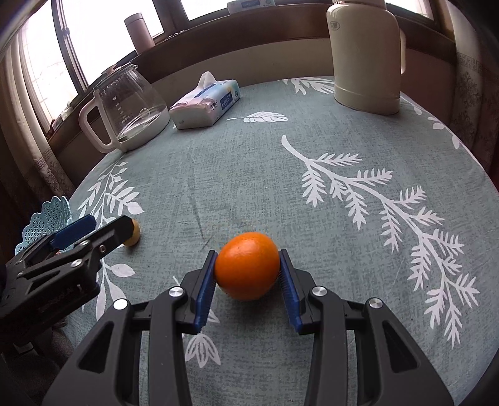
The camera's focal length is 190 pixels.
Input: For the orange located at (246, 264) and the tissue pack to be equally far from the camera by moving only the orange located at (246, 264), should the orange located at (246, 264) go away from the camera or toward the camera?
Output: Away from the camera.
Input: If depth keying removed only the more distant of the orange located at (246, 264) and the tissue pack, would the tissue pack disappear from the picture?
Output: Yes.
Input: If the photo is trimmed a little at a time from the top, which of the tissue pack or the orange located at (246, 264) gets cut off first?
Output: The tissue pack.
